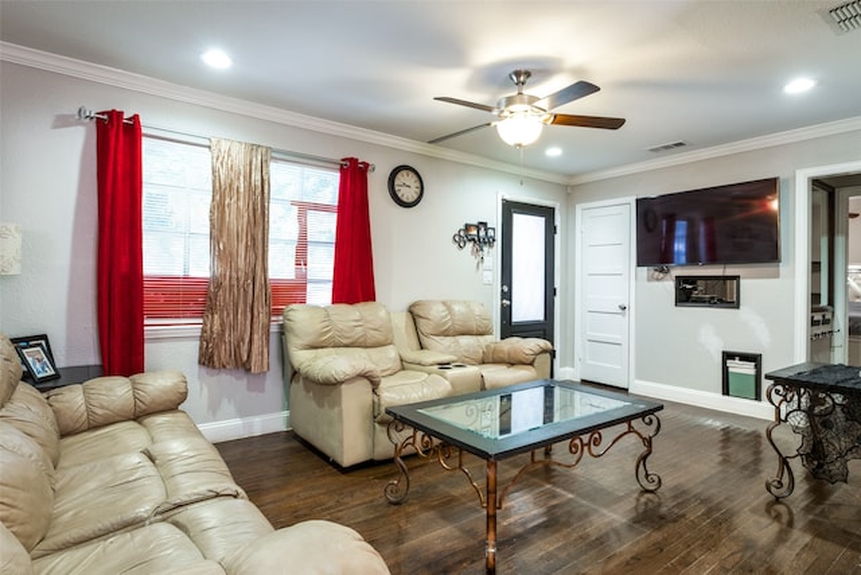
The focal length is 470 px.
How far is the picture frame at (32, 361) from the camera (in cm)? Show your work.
Endpoints: (28, 335), (42, 382)
True size ~ 28.7 cm
Size in pixels = sqrt((42 - 28)**2 + (382 - 335)**2) = 49 px
Depth = focal length * true size / size in pixels = 470 * 28.7 / 49 = 275.3 cm
